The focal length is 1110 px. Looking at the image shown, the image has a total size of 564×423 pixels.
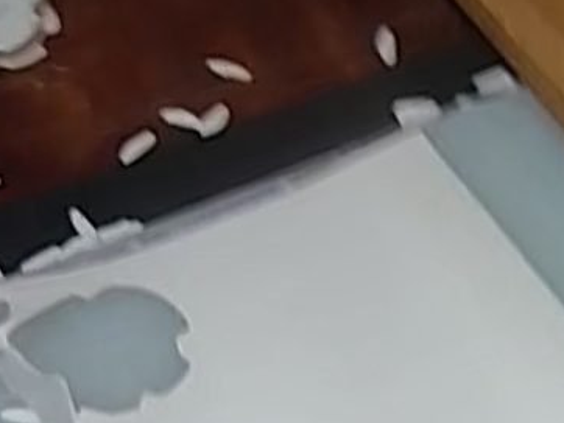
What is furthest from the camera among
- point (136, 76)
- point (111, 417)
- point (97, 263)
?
point (136, 76)

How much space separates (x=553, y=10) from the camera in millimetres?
731

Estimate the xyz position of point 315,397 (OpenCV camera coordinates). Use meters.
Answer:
(0.020, 0.112, 0.675)

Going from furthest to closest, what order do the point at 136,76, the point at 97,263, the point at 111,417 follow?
the point at 136,76, the point at 97,263, the point at 111,417

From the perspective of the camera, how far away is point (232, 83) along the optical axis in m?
0.870

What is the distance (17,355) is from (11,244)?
14.0 cm

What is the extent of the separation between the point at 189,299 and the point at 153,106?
0.666 ft

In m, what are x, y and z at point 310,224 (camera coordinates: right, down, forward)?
(0.019, 0.009, 0.742)

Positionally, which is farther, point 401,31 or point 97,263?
point 401,31

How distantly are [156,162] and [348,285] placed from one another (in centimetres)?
19.8

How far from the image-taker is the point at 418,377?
683 millimetres

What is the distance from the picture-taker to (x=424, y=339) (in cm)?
69.5

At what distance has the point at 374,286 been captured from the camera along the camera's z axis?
0.713 m

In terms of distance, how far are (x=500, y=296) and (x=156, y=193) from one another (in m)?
0.256

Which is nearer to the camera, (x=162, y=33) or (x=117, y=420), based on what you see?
(x=117, y=420)

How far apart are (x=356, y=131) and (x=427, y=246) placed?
13.1cm

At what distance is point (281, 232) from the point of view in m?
0.736

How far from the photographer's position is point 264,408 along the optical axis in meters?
0.669

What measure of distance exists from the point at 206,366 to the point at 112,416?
0.069 meters

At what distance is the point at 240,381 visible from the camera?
0.677m

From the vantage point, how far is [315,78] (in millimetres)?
893

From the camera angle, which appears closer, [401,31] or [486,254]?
[486,254]

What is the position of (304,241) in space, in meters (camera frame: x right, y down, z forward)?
(0.014, 0.020, 0.731)
